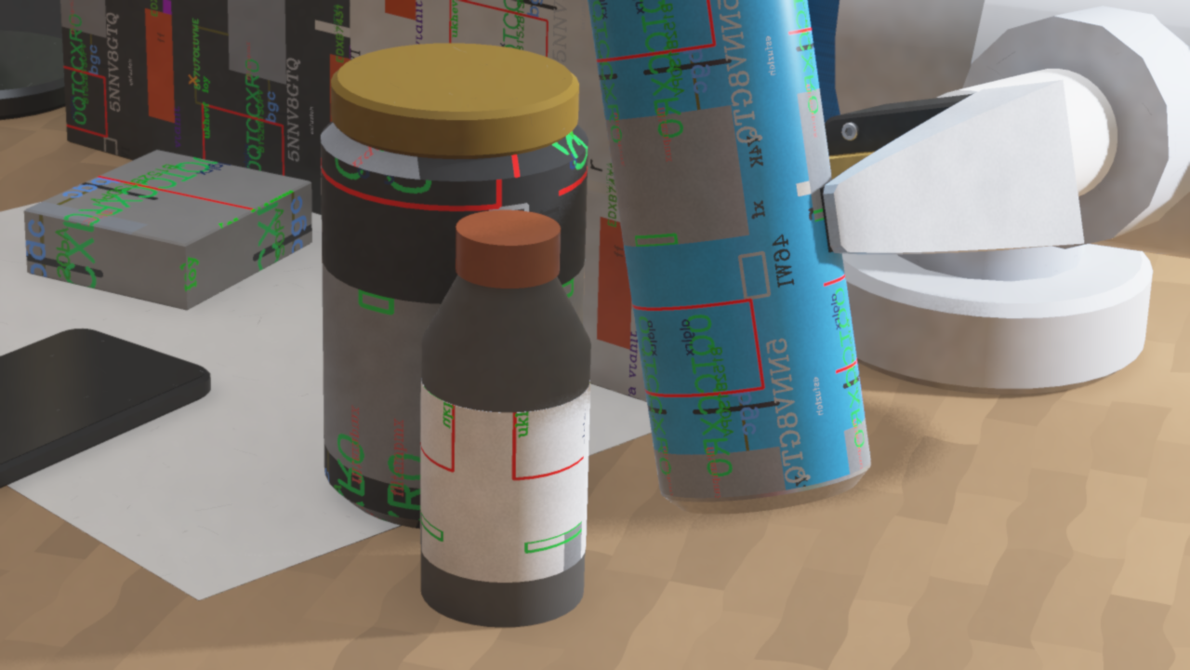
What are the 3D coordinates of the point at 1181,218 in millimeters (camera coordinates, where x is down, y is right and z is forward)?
(-37, 186, 869)

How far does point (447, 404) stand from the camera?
78.9 cm

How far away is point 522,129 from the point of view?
32.33 inches

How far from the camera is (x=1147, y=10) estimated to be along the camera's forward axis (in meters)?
0.87

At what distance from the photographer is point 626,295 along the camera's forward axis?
37.65 inches

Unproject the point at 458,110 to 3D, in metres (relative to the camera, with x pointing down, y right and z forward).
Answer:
(-0.067, -0.040, 0.815)

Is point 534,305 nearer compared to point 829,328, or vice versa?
point 829,328

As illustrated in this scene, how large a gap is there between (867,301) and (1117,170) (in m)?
0.17

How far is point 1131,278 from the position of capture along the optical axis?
3.261ft

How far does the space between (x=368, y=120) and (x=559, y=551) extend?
0.14 m

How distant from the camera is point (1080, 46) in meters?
0.84

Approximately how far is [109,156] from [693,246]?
59.6 cm

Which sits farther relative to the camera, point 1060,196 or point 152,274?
point 152,274

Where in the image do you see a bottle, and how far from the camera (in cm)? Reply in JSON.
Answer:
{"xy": [504, 431], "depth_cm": 78.5}

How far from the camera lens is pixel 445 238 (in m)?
0.82

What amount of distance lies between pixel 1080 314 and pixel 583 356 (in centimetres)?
25.1

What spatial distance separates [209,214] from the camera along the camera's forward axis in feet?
3.46

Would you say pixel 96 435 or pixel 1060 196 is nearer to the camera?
pixel 1060 196
